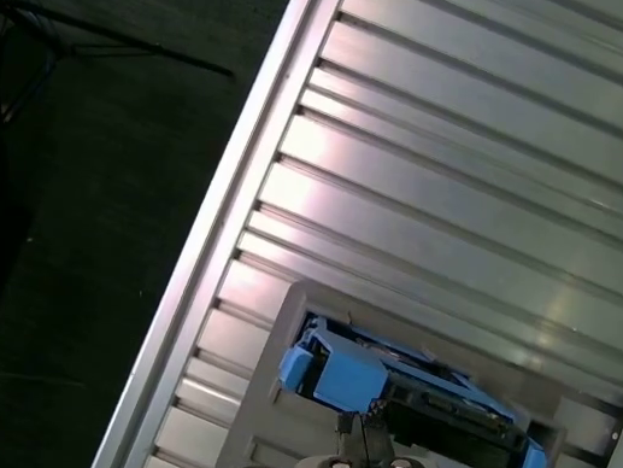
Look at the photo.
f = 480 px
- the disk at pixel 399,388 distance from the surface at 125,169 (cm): 108
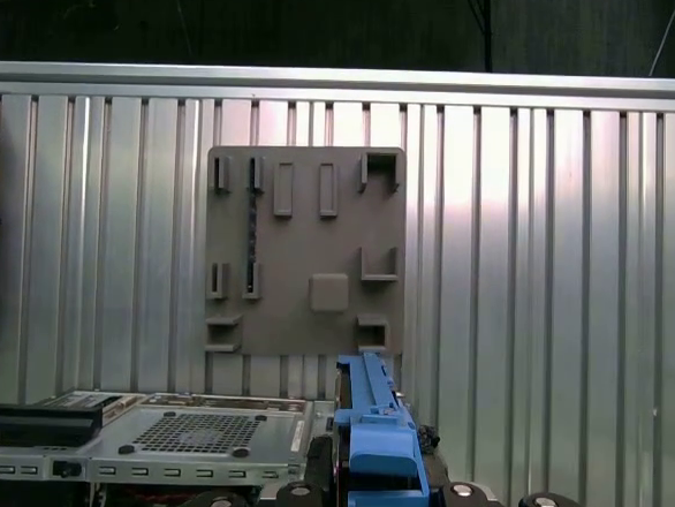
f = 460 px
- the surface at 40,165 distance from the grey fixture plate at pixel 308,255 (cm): 30
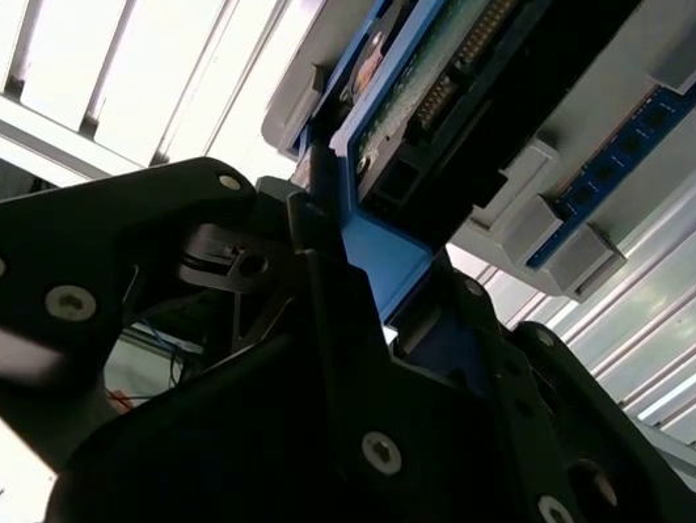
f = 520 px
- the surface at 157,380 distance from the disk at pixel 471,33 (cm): 131
